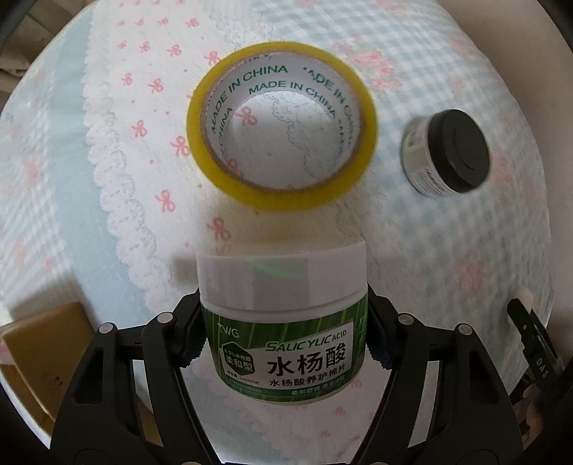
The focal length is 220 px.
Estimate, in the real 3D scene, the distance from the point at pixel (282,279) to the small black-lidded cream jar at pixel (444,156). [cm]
11.3 cm

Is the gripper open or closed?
Open, around the container

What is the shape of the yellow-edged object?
A round ring

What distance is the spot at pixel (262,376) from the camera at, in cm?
6.1 cm

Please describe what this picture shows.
A black gripper is positioned around a white-lidded container with a green label, with a roll of tape and a small black-capped container nearby on a patterned fabric.

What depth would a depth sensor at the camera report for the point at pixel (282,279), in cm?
6.2 cm

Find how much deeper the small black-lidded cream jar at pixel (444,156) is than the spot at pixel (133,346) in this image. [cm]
3.9 cm

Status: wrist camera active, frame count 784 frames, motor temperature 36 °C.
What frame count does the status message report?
The status message reports a frame count of 784 frames.

